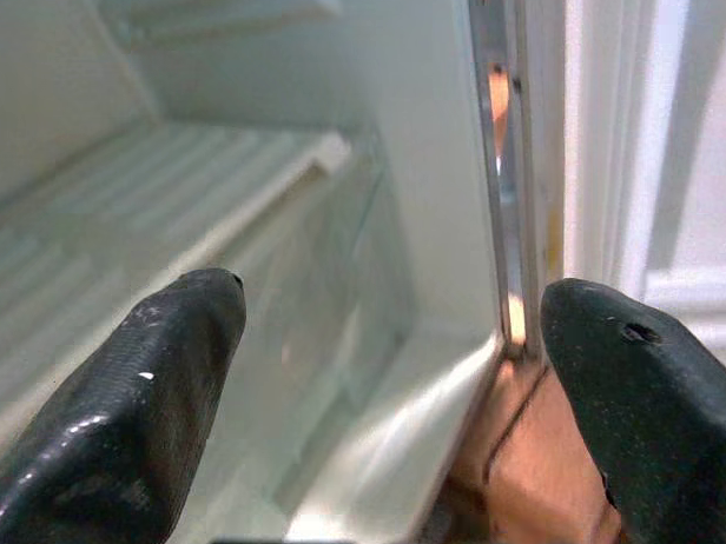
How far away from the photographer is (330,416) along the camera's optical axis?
0.405m

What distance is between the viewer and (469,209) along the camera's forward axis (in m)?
0.382

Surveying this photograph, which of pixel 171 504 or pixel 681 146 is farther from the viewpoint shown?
pixel 681 146

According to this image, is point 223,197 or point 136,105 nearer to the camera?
point 223,197

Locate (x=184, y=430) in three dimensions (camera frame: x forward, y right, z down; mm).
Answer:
(71, -27, 24)

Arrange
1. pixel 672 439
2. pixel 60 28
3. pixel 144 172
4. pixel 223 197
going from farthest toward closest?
pixel 60 28, pixel 144 172, pixel 223 197, pixel 672 439

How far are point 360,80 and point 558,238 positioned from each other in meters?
0.184

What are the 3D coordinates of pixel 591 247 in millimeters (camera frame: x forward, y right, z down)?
(322, 153, -16)

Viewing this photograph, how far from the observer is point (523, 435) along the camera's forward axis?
1.431 feet

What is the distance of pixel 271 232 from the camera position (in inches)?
11.54

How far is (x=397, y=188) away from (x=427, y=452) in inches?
8.61

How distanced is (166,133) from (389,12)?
0.203m

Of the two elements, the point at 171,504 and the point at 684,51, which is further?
the point at 684,51

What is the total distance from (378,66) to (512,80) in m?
0.091

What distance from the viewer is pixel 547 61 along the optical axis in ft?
0.904

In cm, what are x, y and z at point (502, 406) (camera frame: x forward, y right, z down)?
(46.2, 13.4, 13.0)

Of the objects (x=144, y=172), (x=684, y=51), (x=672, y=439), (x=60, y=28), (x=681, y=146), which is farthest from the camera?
(x=60, y=28)

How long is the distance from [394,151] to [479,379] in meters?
0.221

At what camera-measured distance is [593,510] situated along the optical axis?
1.264 feet

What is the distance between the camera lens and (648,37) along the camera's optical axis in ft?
0.650

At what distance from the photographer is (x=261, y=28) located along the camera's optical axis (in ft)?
1.155

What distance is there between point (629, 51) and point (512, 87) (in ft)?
0.315

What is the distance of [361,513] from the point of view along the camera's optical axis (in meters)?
0.365
